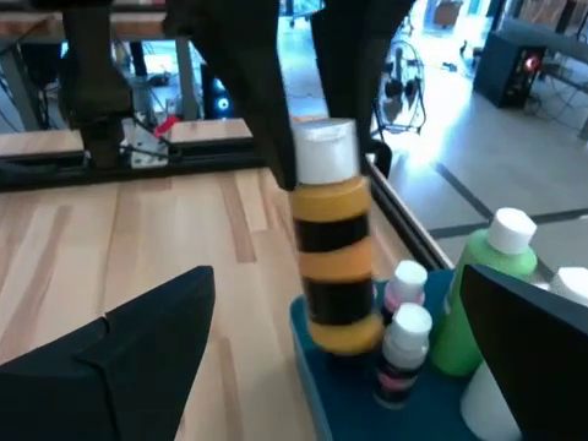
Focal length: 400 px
Prompt: In the left-right direction, how far is the teal tray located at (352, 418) from the fingers? No need to be exact.
Response: 24 millimetres to the right

Prompt: In gripper terms, how much left/right and up/down until the tool tip points at the white cap located at (325, 136)? No need to be exact.
Response: 5 millimetres to the left and 32 millimetres up

Prompt: Measure the gap from the fingertips to the yellow-ochre bottle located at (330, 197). No need to be exact.
Response: 48 millimetres

Prompt: Checking: how far is the teal tray from my camera right now? No need to be exact.
Response: 324 millimetres

